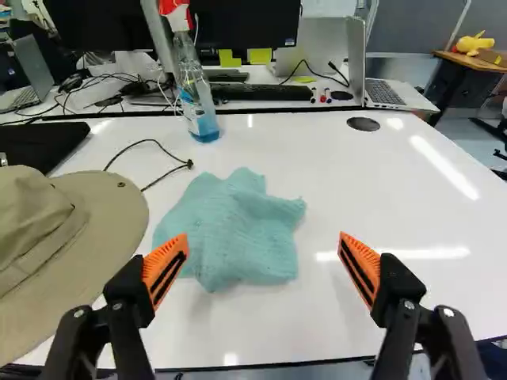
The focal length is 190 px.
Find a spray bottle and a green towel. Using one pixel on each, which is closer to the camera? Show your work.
Spray bottle: at (196, 99), depth ~ 38.8 cm
Green towel: at (234, 229), depth ~ 22.3 cm
Comparison: 22.3 < 38.8
Closer to the camera: green towel
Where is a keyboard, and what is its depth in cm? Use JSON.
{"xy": [261, 93], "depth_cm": 65.3}
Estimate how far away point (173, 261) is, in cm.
15.7
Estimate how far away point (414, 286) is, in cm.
10.6
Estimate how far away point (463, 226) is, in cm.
28.6
